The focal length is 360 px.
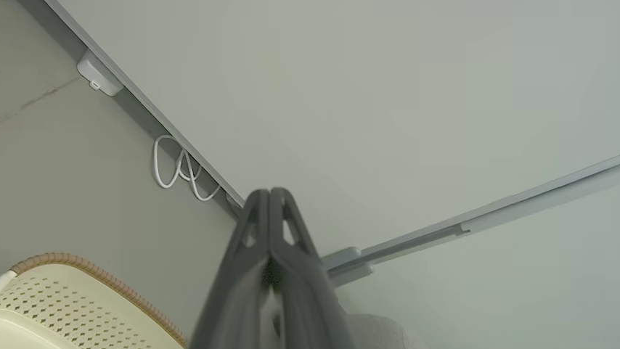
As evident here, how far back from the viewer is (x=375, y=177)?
0.824 metres

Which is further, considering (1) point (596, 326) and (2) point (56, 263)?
(1) point (596, 326)

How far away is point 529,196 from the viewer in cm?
84.5

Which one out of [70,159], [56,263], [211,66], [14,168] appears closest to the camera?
[56,263]

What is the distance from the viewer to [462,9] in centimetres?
61.2

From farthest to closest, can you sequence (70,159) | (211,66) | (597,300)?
(597,300) → (211,66) → (70,159)

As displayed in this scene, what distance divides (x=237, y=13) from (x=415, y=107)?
1.259 ft

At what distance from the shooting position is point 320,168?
0.814 m

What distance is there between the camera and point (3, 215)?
17.99 inches

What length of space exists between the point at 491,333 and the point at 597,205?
0.530 metres

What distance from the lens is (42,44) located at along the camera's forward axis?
63.4 centimetres

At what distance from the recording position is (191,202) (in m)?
0.818

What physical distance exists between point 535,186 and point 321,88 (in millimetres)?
531

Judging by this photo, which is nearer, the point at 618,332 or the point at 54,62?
the point at 54,62

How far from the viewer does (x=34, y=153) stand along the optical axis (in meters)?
0.535

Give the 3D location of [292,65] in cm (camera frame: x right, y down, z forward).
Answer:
(-3.4, -20.8, 67.6)

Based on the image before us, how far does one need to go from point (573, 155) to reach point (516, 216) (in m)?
0.182

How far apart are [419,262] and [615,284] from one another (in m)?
0.518

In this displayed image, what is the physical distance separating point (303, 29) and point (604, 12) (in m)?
0.503

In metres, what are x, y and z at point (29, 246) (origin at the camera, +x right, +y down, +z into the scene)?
(-0.404, 0.104, 0.472)

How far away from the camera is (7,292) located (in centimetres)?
36.6

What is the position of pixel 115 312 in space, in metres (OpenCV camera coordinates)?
(-0.241, 0.172, 0.420)

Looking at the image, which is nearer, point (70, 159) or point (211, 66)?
point (70, 159)
